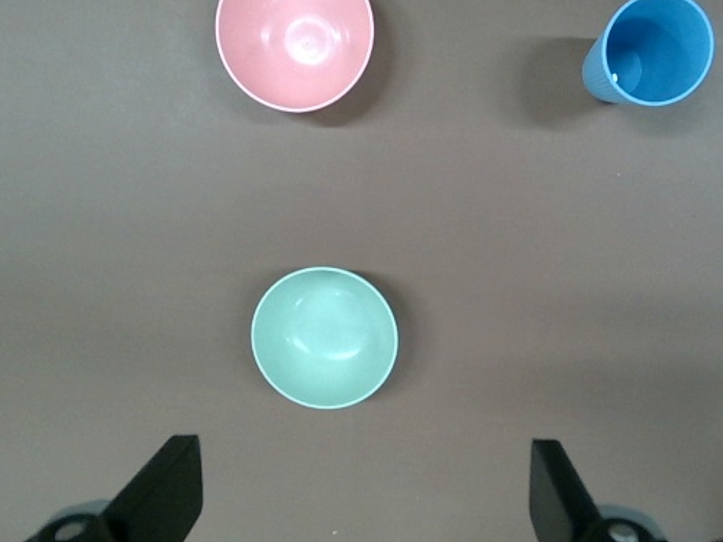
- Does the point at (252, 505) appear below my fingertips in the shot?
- Yes.
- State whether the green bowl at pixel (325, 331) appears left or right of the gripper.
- Left, judging by the image.
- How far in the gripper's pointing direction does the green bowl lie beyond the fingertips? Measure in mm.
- Estimated 394 millimeters.
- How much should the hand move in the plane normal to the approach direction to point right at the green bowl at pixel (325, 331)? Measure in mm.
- You'd move 68 millimeters left and 70 millimeters down.
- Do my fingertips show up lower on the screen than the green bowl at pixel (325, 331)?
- Yes.
